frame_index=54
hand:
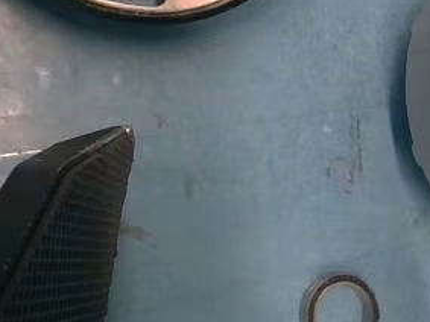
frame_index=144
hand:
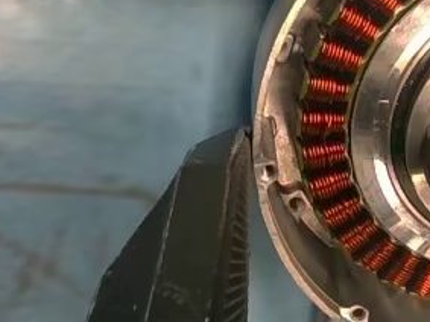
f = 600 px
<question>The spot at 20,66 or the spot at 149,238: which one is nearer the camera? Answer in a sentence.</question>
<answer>The spot at 149,238 is closest.</answer>
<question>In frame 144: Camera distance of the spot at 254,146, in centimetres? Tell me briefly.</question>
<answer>Maybe 10.2 centimetres.</answer>
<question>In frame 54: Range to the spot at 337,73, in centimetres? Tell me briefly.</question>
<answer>16.1 centimetres from the camera.</answer>
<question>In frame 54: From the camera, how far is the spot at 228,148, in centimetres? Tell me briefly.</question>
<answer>15.0 centimetres or so.</answer>
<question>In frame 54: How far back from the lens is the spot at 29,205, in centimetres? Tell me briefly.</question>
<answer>7.5 centimetres.</answer>
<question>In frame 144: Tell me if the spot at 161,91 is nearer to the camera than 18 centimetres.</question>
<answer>Yes</answer>
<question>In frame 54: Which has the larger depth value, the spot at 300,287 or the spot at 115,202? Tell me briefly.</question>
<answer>Probably the spot at 300,287.</answer>
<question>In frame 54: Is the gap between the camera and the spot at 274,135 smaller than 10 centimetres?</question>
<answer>No</answer>
